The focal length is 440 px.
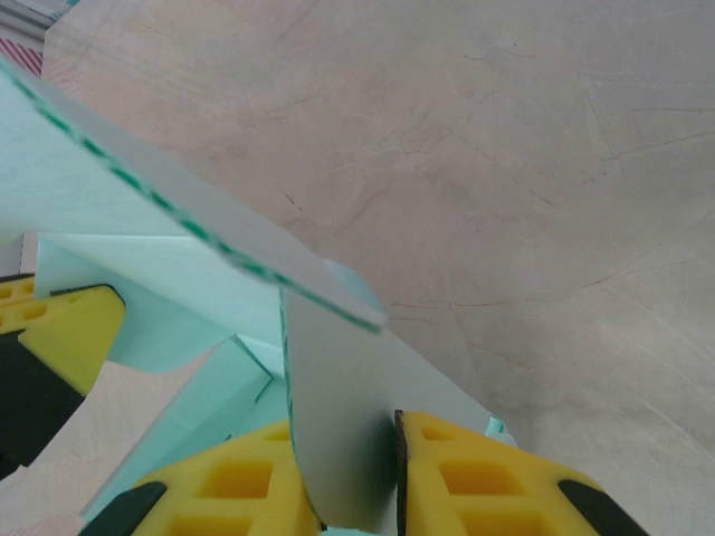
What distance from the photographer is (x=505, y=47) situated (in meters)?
0.180

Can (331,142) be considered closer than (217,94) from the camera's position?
Yes

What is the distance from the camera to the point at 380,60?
22.1cm

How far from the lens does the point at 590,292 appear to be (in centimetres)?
15.4

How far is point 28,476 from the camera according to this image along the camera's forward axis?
19.80 inches

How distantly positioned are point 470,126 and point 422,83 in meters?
0.036

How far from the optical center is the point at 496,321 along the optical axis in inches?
6.87

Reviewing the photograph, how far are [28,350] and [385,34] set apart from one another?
0.683 feet

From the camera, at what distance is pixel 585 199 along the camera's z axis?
15.7cm

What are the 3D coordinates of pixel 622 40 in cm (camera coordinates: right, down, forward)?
(9.5, -8.1, 15.3)

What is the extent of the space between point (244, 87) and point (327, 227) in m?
0.130

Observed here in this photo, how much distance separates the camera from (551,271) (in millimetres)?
163

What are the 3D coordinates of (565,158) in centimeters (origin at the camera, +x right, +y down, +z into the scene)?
(8.0, -4.2, 16.3)

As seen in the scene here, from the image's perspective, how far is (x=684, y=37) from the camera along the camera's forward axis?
14.3 cm

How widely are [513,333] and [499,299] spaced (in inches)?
0.55

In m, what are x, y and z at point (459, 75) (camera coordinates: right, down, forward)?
(0.047, -0.086, 0.193)

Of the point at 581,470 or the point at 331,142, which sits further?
the point at 331,142

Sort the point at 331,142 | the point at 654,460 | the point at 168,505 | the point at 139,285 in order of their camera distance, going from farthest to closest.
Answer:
the point at 331,142
the point at 139,285
the point at 654,460
the point at 168,505

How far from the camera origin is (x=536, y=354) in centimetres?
16.4

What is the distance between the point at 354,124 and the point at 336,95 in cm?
2.3

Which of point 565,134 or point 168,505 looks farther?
point 565,134

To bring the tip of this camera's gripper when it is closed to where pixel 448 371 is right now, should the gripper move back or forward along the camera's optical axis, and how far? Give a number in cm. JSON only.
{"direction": "forward", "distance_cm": 9.3}

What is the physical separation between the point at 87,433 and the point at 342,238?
34.9cm

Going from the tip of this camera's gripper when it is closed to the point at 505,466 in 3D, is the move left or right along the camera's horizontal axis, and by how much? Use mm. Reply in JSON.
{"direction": "right", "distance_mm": 22}

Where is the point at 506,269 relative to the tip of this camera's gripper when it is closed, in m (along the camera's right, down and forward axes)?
(0.060, -0.035, 0.081)

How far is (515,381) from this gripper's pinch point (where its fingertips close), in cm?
9.7

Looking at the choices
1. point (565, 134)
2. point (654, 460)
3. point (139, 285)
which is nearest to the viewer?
point (654, 460)
